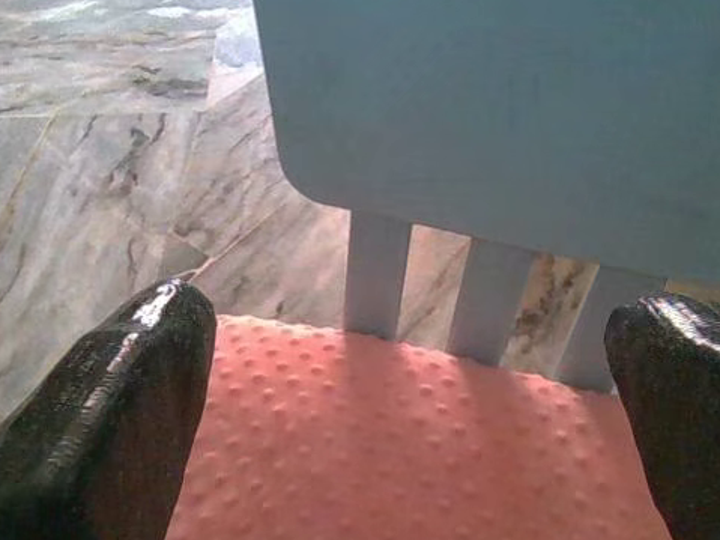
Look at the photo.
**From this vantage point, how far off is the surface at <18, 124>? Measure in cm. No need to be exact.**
123

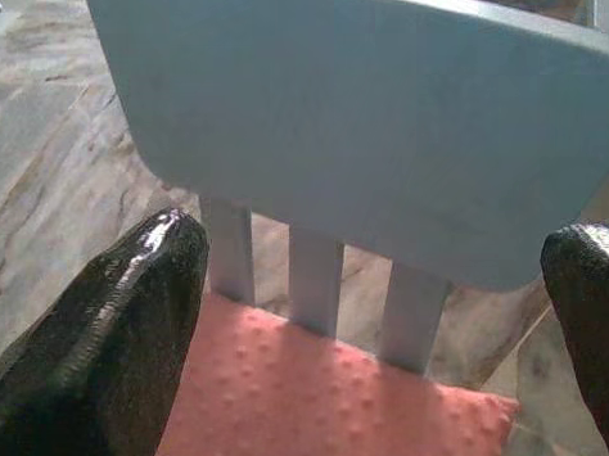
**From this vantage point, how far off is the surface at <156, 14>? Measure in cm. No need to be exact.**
36

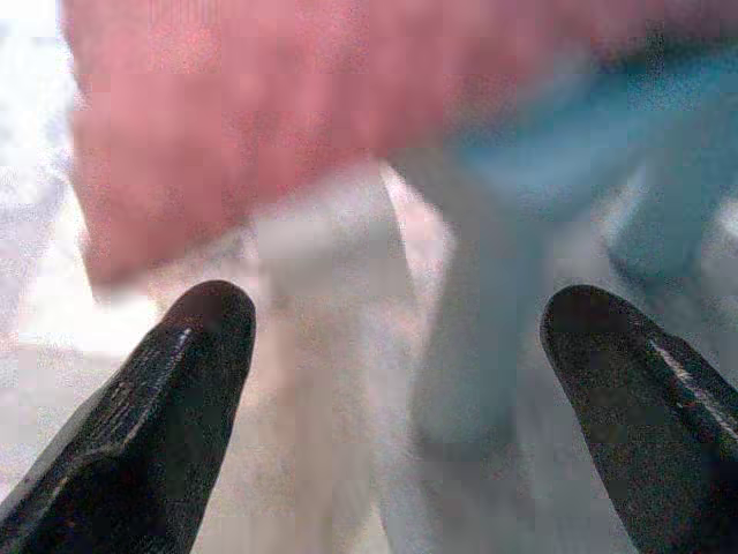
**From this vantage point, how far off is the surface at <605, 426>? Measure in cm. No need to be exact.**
8

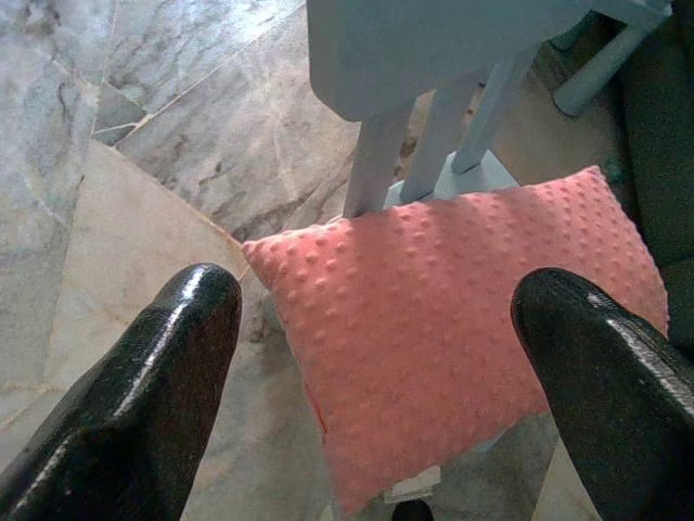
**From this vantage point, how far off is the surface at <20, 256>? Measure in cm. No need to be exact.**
64

